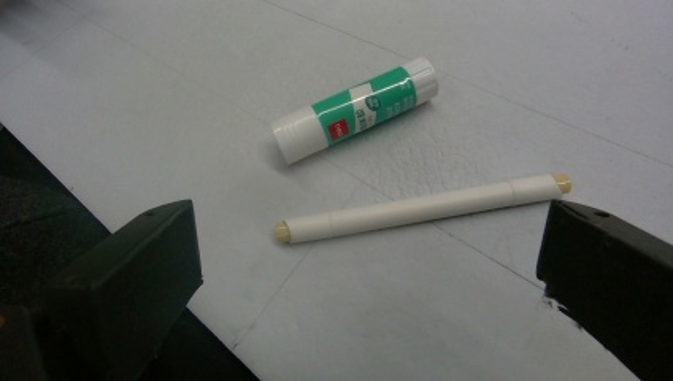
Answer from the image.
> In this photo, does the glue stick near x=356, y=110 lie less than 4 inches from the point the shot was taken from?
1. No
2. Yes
1
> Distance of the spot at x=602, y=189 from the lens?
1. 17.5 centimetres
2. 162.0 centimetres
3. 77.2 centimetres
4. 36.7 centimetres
1
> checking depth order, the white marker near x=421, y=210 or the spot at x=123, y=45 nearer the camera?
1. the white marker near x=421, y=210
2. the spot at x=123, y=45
1
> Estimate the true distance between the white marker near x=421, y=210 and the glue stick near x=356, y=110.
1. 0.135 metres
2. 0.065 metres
2
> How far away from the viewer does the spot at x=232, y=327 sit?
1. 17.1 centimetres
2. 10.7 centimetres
1
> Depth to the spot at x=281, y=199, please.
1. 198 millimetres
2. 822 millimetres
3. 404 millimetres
1
